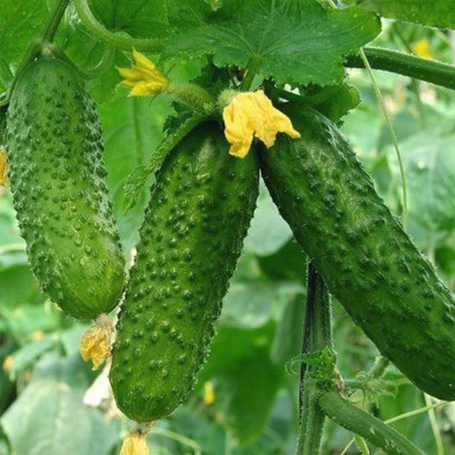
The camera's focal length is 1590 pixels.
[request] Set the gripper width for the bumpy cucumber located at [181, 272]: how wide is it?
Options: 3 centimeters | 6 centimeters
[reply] 3 centimeters
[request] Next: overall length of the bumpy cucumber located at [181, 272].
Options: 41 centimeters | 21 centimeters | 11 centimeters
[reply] 11 centimeters
